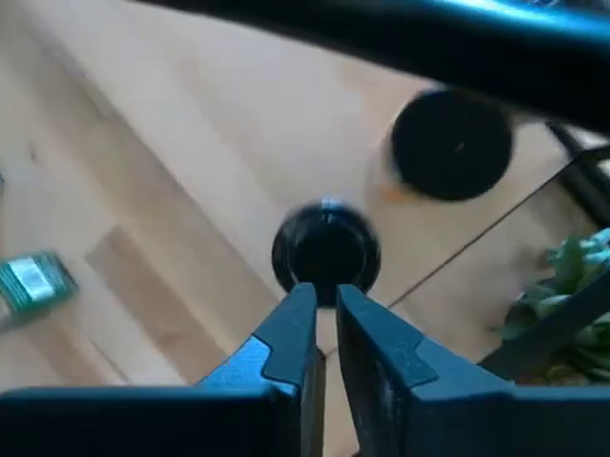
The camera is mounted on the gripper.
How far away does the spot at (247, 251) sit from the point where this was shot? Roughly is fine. Approximately 27 cm.
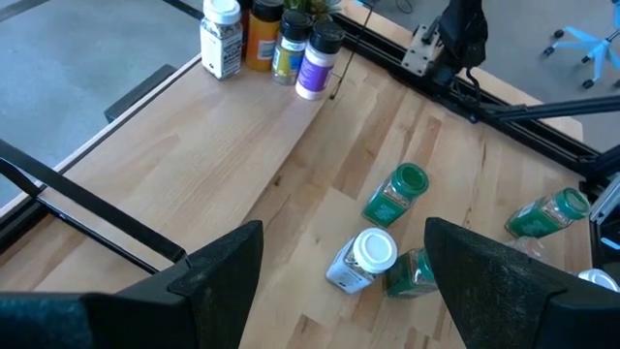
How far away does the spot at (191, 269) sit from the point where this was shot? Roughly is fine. Approximately 7 cm.
